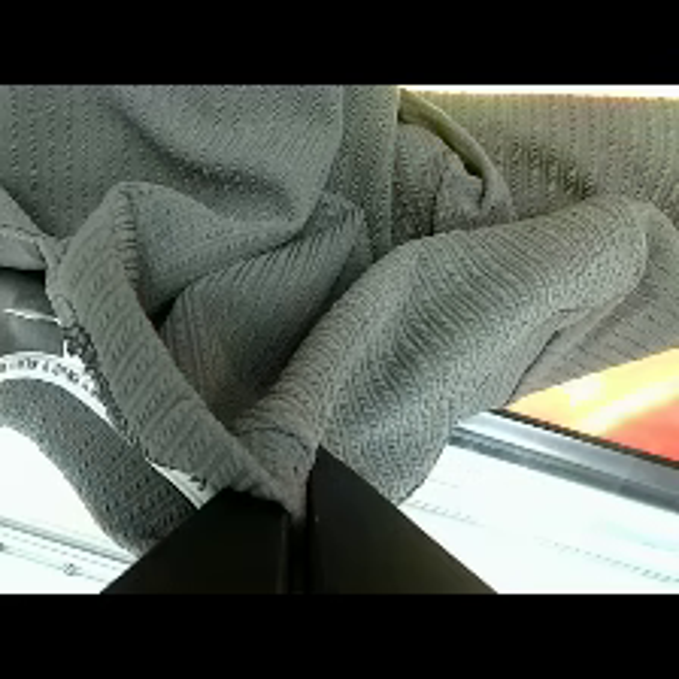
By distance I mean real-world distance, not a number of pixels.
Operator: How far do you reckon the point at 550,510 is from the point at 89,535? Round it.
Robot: 26 cm
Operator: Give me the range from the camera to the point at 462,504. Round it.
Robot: 37 cm
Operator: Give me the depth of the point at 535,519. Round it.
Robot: 37 cm
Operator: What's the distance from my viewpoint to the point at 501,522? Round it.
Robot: 37 cm
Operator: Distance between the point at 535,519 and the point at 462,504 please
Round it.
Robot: 4 cm
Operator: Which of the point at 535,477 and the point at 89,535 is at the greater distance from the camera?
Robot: the point at 89,535
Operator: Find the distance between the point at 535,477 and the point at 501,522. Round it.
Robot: 3 cm
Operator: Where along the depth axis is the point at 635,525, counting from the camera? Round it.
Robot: 36 cm
